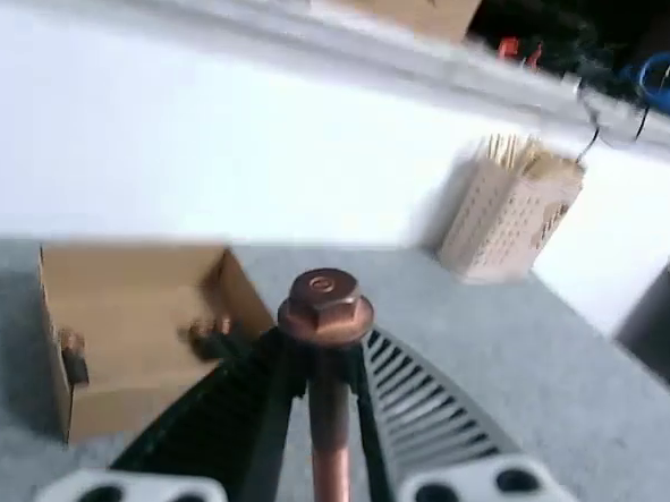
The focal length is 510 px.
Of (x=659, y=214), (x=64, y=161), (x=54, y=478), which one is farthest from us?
(x=659, y=214)

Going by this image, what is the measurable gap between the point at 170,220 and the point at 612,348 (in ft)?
1.842

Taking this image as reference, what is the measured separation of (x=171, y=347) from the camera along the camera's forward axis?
40.7 centimetres

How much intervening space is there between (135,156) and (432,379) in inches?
16.63

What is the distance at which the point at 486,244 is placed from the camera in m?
0.637

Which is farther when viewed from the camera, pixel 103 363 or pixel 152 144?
pixel 152 144

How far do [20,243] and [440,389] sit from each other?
1.517 ft

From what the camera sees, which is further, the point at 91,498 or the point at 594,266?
the point at 594,266

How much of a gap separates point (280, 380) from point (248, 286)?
0.328m

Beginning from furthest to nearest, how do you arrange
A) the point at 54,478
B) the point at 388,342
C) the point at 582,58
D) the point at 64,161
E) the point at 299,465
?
1. the point at 582,58
2. the point at 64,161
3. the point at 299,465
4. the point at 54,478
5. the point at 388,342

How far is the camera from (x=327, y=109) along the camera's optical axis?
0.515 m

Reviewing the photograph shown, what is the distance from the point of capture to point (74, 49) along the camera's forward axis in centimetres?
39.3

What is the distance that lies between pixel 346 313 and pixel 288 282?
42.6cm

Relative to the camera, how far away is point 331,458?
0.461 ft

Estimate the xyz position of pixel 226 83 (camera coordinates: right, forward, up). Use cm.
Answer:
(-9.7, 45.7, 14.9)

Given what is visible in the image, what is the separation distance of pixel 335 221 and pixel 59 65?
0.320m

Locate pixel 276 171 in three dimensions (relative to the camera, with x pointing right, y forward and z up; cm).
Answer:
(-6.1, 53.3, 8.3)

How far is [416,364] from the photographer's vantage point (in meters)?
0.110

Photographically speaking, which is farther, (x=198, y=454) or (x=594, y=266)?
(x=594, y=266)

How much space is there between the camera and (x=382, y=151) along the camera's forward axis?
577 millimetres

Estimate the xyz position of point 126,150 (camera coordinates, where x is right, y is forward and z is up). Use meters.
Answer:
(-0.183, 0.454, 0.089)

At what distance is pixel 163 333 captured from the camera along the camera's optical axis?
0.417 meters

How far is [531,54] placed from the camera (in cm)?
62.1
